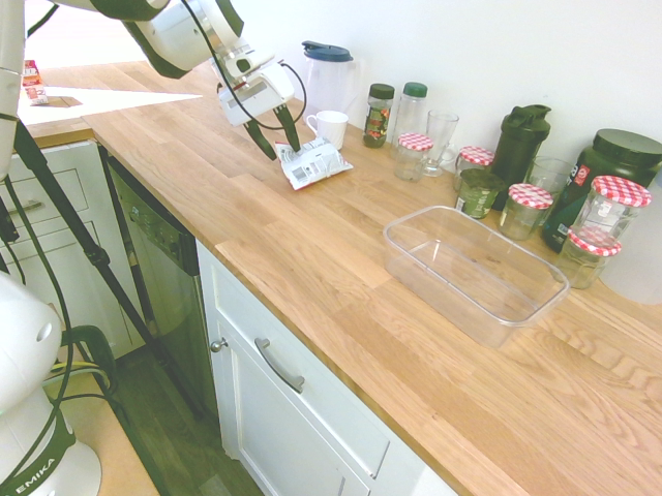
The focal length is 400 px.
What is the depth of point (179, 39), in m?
0.67
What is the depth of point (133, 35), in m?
0.59
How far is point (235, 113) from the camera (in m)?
0.88
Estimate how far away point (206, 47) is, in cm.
69.1
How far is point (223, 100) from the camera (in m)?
0.87
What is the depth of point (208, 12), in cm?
66.0
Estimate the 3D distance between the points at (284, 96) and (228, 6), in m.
0.17
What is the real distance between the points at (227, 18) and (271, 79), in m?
0.12
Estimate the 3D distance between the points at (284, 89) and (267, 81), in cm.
3.5
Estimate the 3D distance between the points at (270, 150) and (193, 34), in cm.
29.0
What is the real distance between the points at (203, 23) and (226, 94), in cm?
19.8
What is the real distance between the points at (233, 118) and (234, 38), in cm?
20.8
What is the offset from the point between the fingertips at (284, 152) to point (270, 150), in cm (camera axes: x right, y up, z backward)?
-3.5, 1.0, -2.3
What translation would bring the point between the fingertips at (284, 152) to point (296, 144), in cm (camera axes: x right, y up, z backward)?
2.8, 0.8, 3.9
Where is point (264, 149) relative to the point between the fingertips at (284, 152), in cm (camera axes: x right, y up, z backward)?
-4.8, 1.1, -1.7
